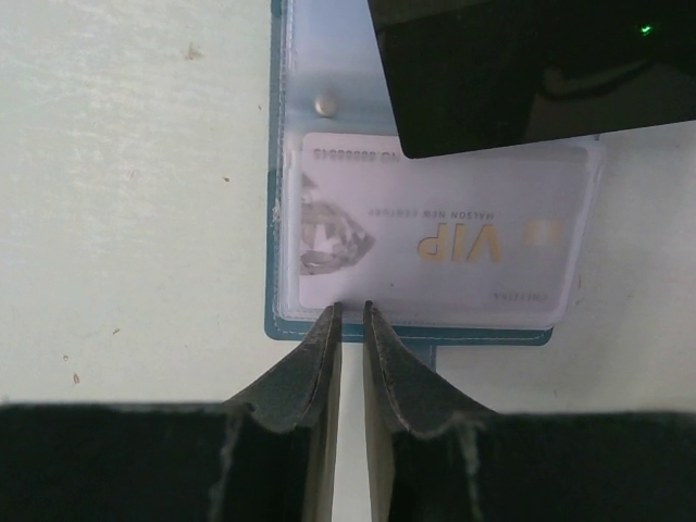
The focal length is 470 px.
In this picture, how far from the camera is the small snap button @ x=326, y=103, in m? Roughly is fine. 0.13
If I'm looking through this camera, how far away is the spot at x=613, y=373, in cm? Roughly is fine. 19
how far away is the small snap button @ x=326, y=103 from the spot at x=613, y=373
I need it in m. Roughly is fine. 0.15
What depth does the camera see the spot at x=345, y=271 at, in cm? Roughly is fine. 14
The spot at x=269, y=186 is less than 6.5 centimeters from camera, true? No.
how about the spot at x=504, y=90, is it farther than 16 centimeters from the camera No.
